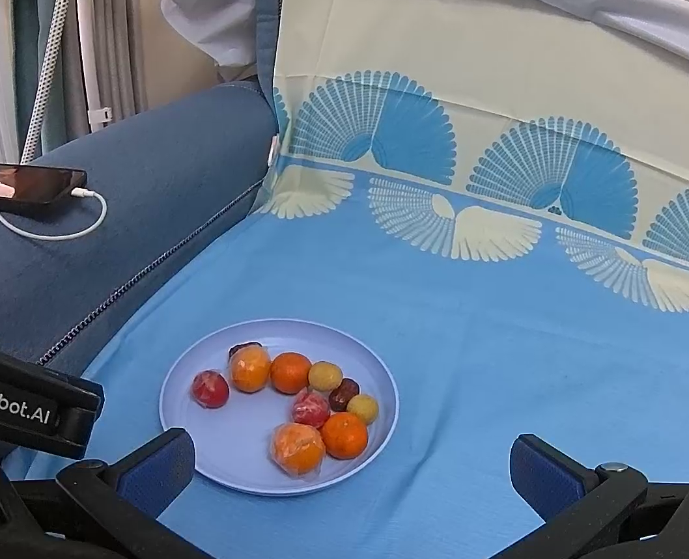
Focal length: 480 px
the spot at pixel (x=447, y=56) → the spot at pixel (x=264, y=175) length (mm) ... 343
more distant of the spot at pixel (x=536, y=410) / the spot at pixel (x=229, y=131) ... spot at pixel (x=229, y=131)
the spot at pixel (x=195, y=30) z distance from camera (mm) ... 759
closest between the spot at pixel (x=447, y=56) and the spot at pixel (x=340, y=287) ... spot at pixel (x=340, y=287)
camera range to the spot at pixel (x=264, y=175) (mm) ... 761
